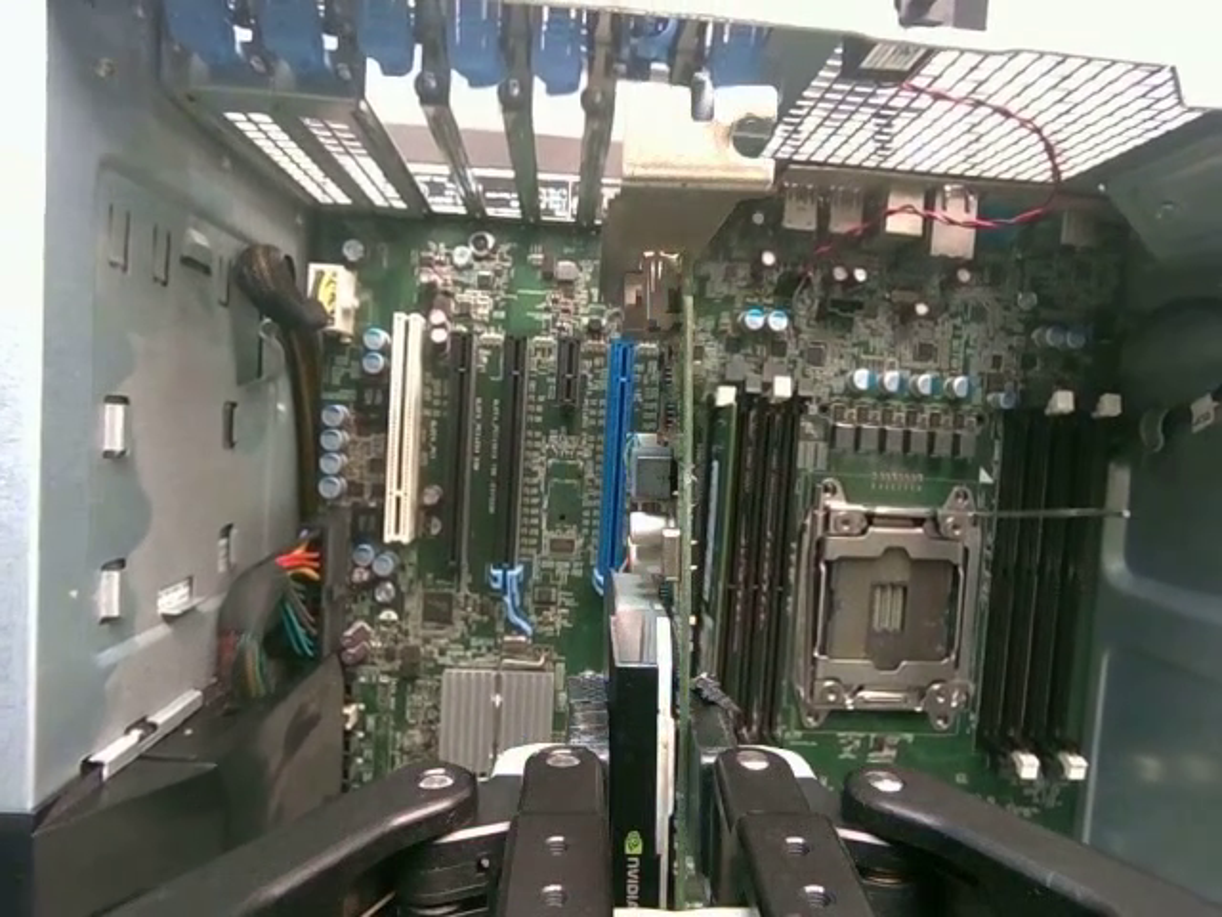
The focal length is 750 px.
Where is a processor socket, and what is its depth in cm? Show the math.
Position in the image: (884, 610)
Edge pixels: (879, 710), (891, 509)
Size in pixels = √((891 − 879)² + (710 − 509)²) = 201 px
Real size ≈ 8.2 cm
Distance = focal length × real size ÷ size in pixels = 750 × 8.2 ÷ 201 = 30.6 cm
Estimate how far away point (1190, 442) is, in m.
0.28
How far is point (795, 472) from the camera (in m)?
0.30
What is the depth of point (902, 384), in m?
0.30
